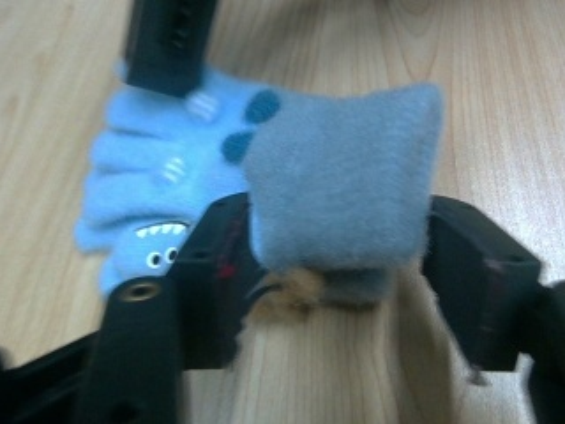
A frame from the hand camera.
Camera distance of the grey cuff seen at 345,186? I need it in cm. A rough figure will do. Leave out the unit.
10
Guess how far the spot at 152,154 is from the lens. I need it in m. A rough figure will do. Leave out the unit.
0.15
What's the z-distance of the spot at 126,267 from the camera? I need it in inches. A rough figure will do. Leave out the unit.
5
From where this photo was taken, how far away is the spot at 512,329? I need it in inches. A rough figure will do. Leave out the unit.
3
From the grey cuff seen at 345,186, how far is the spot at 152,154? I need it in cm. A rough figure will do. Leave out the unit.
8
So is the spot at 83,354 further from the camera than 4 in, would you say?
no
